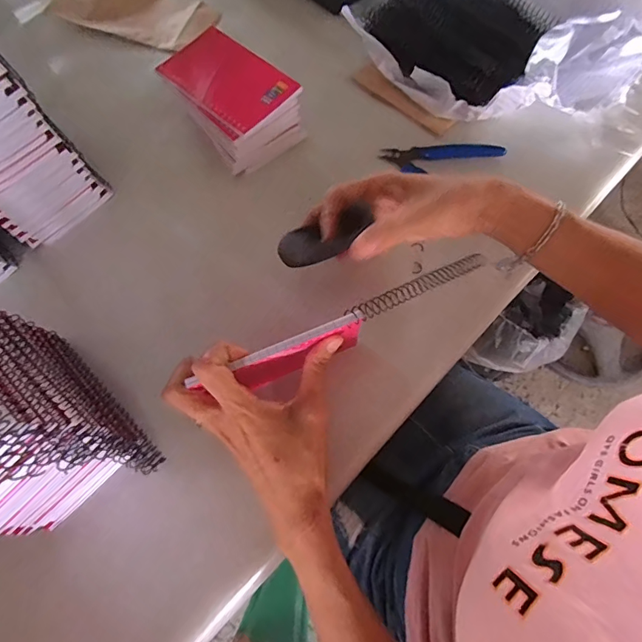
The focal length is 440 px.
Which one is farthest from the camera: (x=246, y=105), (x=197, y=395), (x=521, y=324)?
(x=521, y=324)

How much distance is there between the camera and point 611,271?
0.35 metres

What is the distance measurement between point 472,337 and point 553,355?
56.6 centimetres

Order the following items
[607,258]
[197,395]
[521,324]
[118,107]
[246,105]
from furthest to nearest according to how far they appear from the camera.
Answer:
1. [521,324]
2. [118,107]
3. [246,105]
4. [607,258]
5. [197,395]

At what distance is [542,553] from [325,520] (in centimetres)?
13.2

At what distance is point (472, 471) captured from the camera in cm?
40.7

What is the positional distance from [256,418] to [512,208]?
25.2cm

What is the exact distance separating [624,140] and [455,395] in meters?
0.34

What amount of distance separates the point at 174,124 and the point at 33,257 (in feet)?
0.65

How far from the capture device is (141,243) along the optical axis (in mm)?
436

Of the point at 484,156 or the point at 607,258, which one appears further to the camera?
the point at 484,156

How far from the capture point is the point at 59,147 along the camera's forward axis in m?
0.37

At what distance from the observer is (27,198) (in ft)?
1.28

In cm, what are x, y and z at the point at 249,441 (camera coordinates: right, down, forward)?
(-4.9, 8.2, 30.4)

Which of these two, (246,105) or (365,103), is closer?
(246,105)

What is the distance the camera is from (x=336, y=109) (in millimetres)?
481

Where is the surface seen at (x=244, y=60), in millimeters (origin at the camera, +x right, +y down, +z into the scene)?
(-77, -263, 441)

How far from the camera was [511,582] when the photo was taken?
0.23 m

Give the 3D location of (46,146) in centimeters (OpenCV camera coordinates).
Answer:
(-23.1, -14.7, 37.0)

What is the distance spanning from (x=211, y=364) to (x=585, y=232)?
301 mm

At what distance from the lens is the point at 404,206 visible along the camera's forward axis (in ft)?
1.08

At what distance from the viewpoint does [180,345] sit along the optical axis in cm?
39.8
